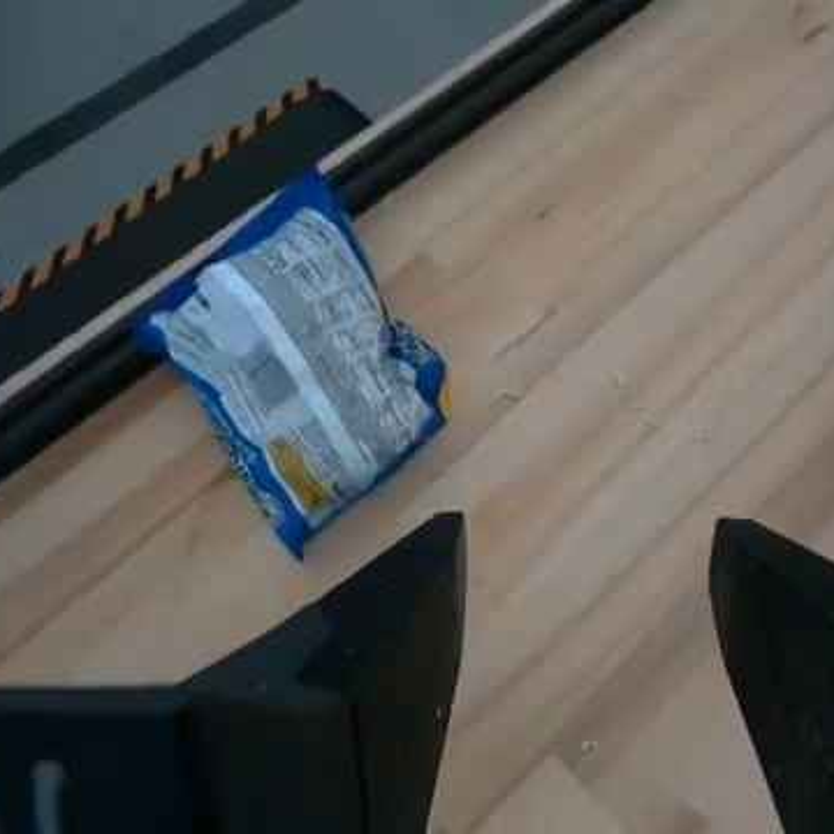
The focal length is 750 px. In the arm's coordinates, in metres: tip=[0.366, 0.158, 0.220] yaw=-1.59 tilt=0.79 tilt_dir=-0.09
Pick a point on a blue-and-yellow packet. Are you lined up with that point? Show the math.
Blue-and-yellow packet: pixel (300, 360)
Spot straight below the gripper: (519, 695)
Gap right in the image: about -0.094 m
Gap up in the image: about 0.124 m
Image right, in the arm's axes = (cos(yaw), sin(yaw)) = (cos(-1.59), sin(-1.59)) = (-0.019, -1.000)
Image up, in the arm's axes = (-sin(yaw), cos(yaw)) = (1.000, -0.019)
Move = gap right * image right + gap up * image up = -0.094 * (-0.019, -1.000) + 0.124 * (1.000, -0.019) = (0.126, 0.092) m
Target = tip + move = (0.366, 0.158) + (0.126, 0.092) = (0.492, 0.250) m
Distance to move = sqrt(0.126^2 + 0.092^2) = 0.156 m
Lined up (within 0.02 m)? 0.156 >= 0.02, so no
